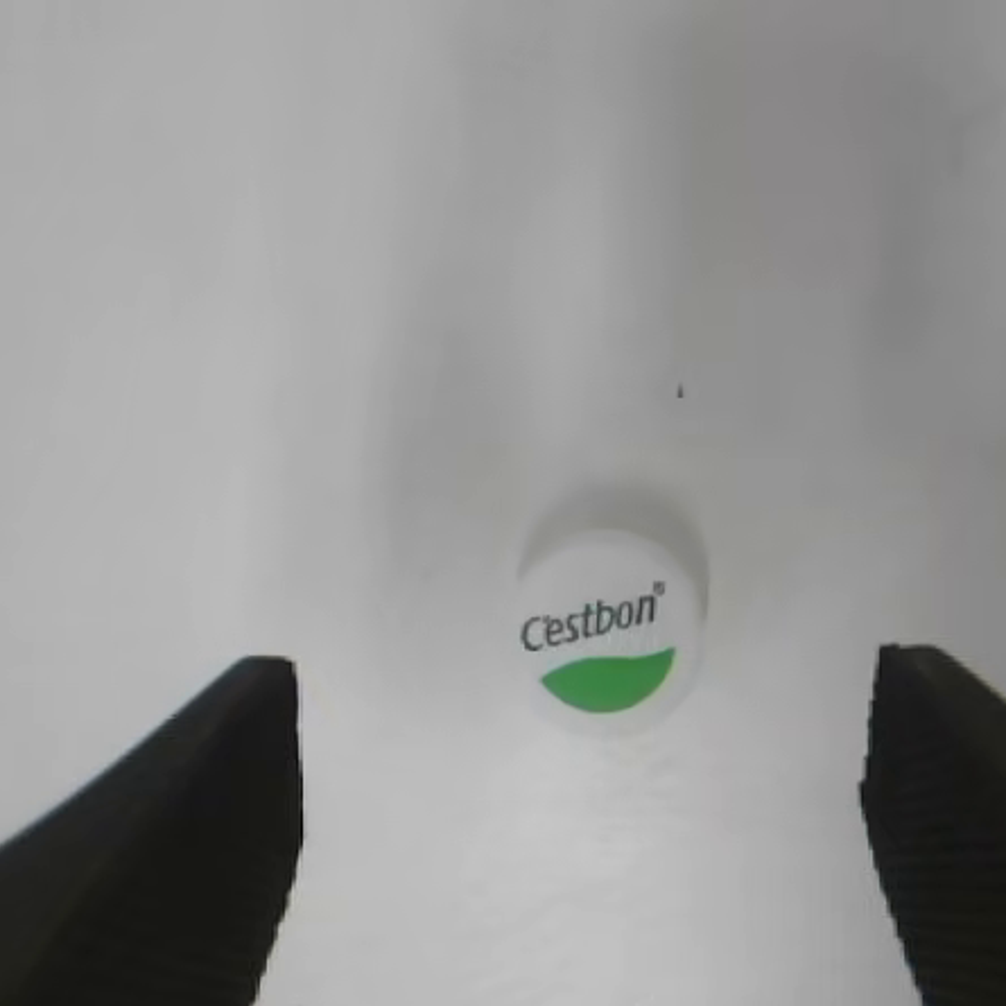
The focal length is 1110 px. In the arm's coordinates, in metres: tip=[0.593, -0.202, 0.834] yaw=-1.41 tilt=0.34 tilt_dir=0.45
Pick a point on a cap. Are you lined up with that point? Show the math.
Cap: pixel (611, 627)
Spot straight below the gripper: (612, 637)
Error right in the image ≈ -0.001 m
Error up in the image ≈ 0.002 m
Image right, in the arm's axes = (cos(yaw), sin(yaw)) = (cos(-1.41), sin(-1.41)) = (0.160, -0.987)
Image up, in the arm's axes = (-sin(yaw), cos(yaw)) = (0.987, 0.160)
Move = error right × image right + error up × image up = -0.001 × (0.160, -0.987) + 0.002 × (0.987, 0.160) = (0.002, 0.001) m
Goal = tip + move = (0.593, -0.202) + (0.002, 0.001) = (0.595, -0.201) m
Length of the move = √(0.002² + 0.001²) = 0.002 m
Lined up (within 0.02 m)? 0.002 < 0.02, so yes
